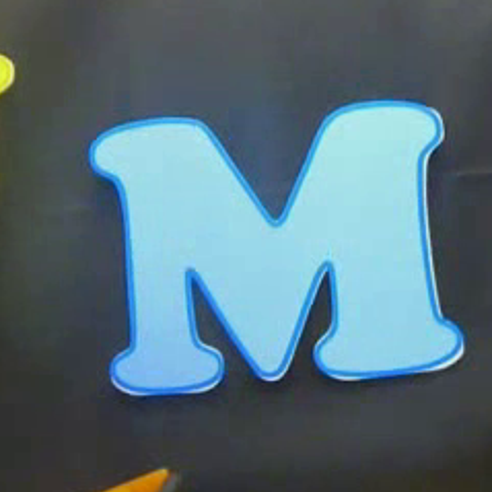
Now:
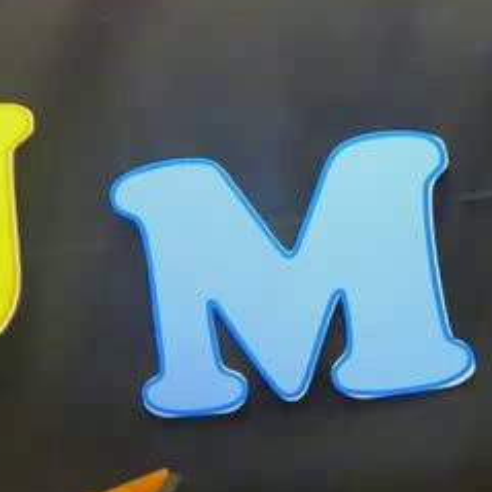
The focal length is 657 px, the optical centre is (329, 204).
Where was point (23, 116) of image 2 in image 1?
[4, 66]
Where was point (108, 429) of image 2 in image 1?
[72, 406]
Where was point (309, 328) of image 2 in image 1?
[293, 302]
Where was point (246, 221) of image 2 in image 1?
[232, 186]
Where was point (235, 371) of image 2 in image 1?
[212, 347]
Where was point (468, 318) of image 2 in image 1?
[457, 297]
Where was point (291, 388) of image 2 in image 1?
[270, 366]
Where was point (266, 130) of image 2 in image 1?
[258, 95]
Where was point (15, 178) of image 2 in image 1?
out of view
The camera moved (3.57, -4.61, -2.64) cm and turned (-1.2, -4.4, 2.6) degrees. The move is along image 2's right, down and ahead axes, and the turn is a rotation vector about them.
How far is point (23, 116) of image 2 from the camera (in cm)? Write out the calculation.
Same point in image 1: (4, 66)
Lens distortion: too large to triangulate
Depth ≈ 62.2 cm
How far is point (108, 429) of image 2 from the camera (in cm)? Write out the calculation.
Same point in image 1: (72, 406)
Lens distortion: too large to triangulate
Depth ≈ 60.8 cm
